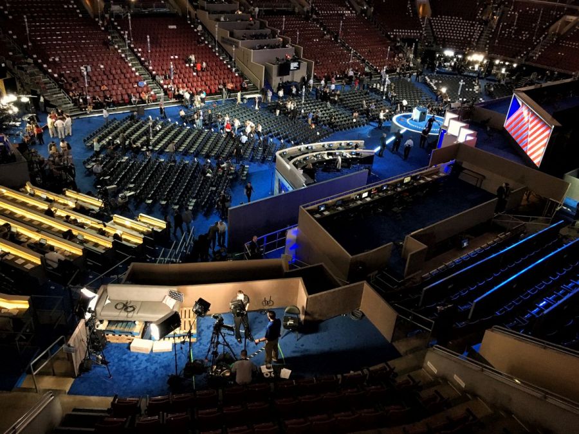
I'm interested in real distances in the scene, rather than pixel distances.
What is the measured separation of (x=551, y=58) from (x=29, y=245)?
42194 mm

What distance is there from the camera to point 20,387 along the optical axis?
30.6 feet

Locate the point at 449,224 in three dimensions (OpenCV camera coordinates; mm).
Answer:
(5285, 255, 15086)

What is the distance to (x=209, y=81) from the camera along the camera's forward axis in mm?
30422

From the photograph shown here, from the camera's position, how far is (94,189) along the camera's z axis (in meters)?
18.5

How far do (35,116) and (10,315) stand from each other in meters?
15.3

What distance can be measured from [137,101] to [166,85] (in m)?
2.63

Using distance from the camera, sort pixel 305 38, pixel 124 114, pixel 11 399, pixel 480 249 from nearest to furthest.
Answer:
pixel 11 399
pixel 480 249
pixel 124 114
pixel 305 38

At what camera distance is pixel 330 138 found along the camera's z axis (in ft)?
85.7

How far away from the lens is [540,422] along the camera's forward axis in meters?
7.91

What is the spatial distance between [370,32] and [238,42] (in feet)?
52.2

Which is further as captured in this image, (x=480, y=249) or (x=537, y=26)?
(x=537, y=26)

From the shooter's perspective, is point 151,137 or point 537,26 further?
point 537,26

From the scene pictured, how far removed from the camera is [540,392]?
25.9ft

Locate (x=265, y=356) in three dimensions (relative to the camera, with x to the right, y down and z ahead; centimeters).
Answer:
(-58, 336, 1099)

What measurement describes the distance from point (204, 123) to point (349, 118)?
894cm

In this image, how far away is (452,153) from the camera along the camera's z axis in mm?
19344

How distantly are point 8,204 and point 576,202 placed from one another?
831 inches

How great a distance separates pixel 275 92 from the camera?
1232 inches

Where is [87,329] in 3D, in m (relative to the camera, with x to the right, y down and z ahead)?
(-4.57, 2.54, 10.31)

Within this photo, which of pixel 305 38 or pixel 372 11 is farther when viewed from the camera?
pixel 372 11

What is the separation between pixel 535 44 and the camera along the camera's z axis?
40.8m

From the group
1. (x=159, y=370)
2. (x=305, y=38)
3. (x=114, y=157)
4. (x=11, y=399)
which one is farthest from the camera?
(x=305, y=38)
